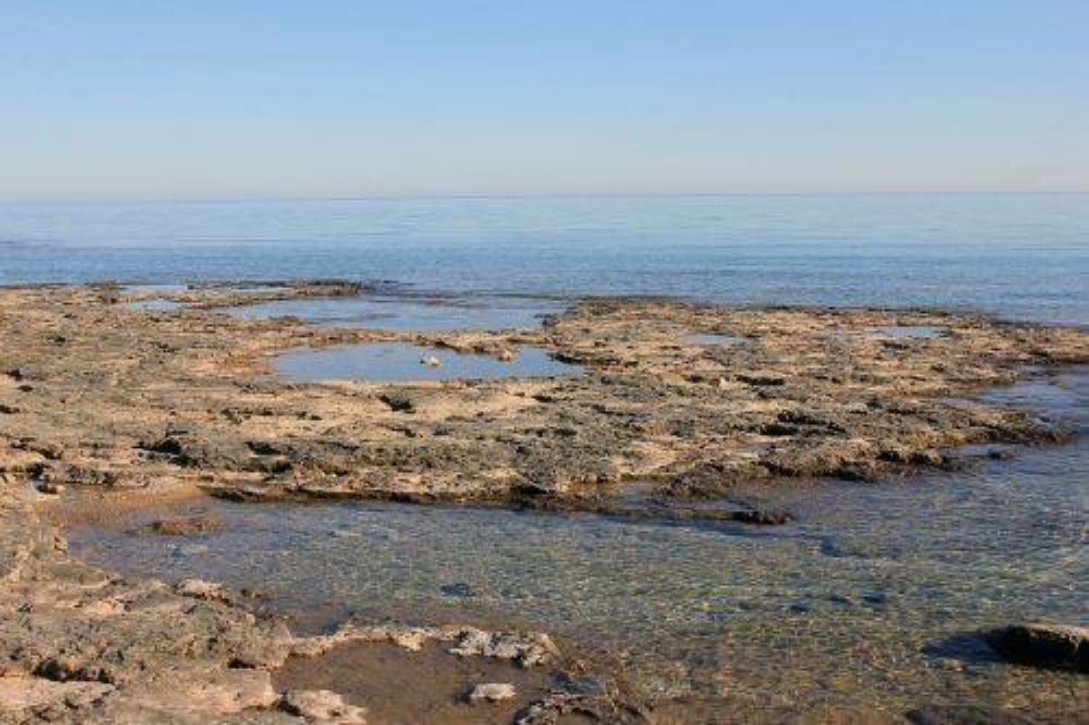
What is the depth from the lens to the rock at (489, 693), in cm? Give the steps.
Edge pixels: (469, 692), (516, 692)
Actual size across the line of sight: about 37.7 cm
Size in pixels = 516 - 469 = 47 px
Focal length: about 1080 px
Depth = focal length * actual size / size in pixels = 1080 * 37.7 / 47 = 866.3 cm
